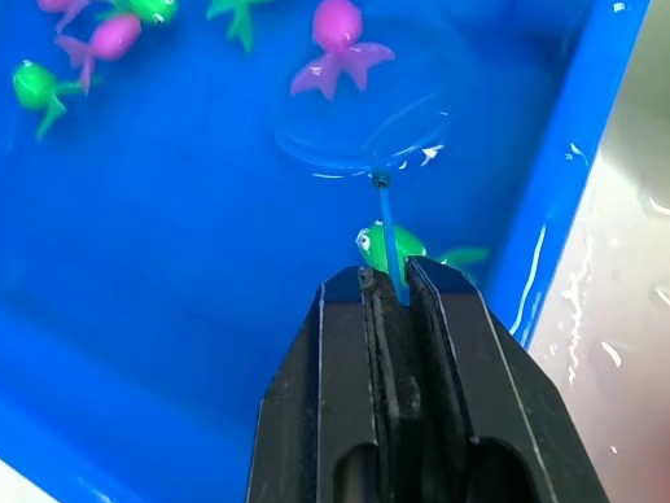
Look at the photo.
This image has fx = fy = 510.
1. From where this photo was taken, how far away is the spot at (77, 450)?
Roughly 107 mm
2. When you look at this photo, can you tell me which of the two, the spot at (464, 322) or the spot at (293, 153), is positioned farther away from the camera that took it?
The spot at (293, 153)
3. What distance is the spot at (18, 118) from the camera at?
Roughly 221 mm
